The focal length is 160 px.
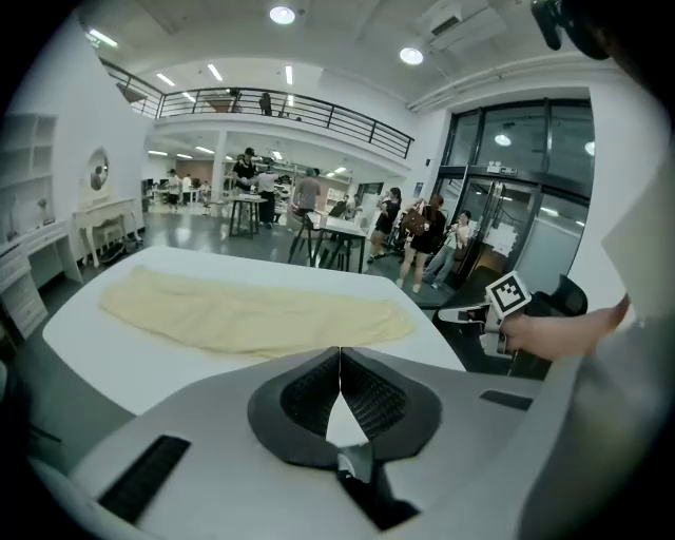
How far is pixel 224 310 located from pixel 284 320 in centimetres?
15.4

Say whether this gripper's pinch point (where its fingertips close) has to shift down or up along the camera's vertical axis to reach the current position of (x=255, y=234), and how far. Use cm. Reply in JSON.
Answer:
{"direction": "up", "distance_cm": 81.3}

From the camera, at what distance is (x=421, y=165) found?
3.848m

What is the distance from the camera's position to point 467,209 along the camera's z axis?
2872 mm

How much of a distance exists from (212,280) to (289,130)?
188.38 inches

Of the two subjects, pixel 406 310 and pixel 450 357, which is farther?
pixel 406 310

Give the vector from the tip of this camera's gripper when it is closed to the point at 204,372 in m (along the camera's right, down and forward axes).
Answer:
(-0.245, 0.128, 0.090)

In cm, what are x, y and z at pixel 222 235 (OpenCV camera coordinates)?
(-228.8, -66.9, 267.1)

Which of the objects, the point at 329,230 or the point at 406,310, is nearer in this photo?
the point at 406,310

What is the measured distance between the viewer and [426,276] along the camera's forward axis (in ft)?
10.279

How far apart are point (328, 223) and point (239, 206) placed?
2.262m

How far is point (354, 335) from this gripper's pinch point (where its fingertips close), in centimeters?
29.8

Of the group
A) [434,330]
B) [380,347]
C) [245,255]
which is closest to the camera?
[380,347]

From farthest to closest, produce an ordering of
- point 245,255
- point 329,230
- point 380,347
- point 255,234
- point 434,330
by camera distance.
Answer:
1. point 255,234
2. point 245,255
3. point 329,230
4. point 434,330
5. point 380,347

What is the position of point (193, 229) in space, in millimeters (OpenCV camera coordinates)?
(-3074, -857, 2620)

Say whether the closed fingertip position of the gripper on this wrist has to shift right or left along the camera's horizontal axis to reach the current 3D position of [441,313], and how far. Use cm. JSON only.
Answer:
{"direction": "right", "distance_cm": 22.7}

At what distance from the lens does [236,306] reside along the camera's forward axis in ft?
1.201

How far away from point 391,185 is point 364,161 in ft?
4.732

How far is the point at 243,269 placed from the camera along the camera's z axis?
52.8cm

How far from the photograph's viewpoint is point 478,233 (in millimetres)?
2624

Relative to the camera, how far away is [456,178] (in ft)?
10.357

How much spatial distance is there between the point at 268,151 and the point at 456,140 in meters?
6.113

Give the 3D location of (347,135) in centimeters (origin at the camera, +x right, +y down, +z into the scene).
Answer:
(22.4, -370.3, 362.1)

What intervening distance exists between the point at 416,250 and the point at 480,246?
170.8cm

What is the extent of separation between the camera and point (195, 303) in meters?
0.323

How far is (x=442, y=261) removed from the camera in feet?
9.481
